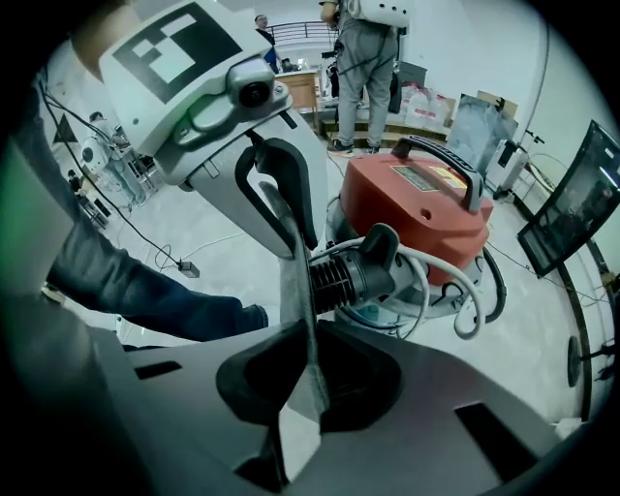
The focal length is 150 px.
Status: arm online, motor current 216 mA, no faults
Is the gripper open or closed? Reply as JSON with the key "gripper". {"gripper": "closed"}
whats closer to the camera the spot at pixel (x=434, y=281) or the red vacuum cleaner at (x=426, y=213)
Tell me briefly. It's the red vacuum cleaner at (x=426, y=213).
From this vantage point, how far off is the spot at pixel (x=396, y=147)? Round it. Tell me briefly. Approximately 18 cm.
distance the spot at pixel (x=416, y=264) and the red vacuum cleaner at (x=426, y=213)
Round it. Tell me briefly. Around 5 cm, point to point.
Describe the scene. A fisheye view shows a white device with a black-and-white square marker and black fingers, next to a red machine with a black handle and a pale hose. A long, thin grey piece runs down the middle of the view. People, cables, bags and other equipment are in the bright room behind.
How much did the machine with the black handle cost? I can't tell its price from the photo.
What's the z-distance of the spot at pixel (x=428, y=240) from the camera? Round it. Tell me briefly. The depth is 11 cm.
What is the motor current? 216 mA
